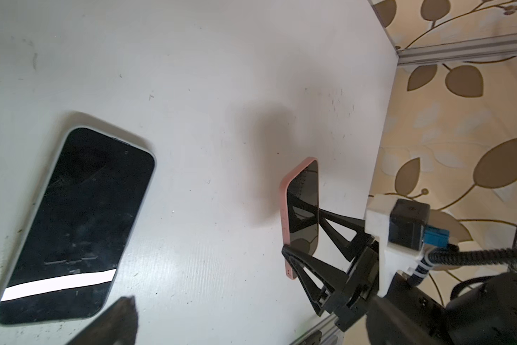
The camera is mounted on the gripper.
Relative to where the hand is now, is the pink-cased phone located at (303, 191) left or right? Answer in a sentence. Compared with the jaws, the pink-cased phone located at (303, 191) is off to the right.
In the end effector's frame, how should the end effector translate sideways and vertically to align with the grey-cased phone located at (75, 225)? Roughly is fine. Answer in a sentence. Move the gripper 0.14 metres to the left and 0.03 metres down.
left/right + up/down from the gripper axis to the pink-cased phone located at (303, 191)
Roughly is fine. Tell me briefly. It's 0.06 metres to the right and 0.06 metres down.
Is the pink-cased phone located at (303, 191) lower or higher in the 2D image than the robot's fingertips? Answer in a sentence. In the 2D image, the pink-cased phone located at (303, 191) appears higher than the robot's fingertips.
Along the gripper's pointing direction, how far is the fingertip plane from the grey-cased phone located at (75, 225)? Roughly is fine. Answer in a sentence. Along where the gripper points, the separation between its tips and the grey-cased phone located at (75, 225) is 0.09 metres.
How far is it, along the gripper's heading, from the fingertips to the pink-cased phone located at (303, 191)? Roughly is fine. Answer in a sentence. Measured along the approach axis, the fingertips are short of the pink-cased phone located at (303, 191) by 0.19 metres.
